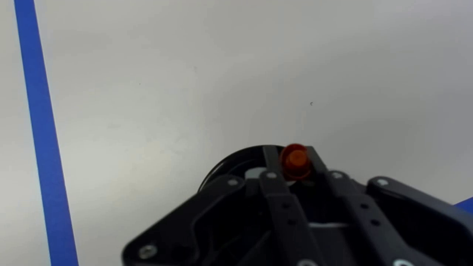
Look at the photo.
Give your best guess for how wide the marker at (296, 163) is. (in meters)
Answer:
~0.015 m
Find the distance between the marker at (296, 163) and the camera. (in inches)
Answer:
~5.6 in
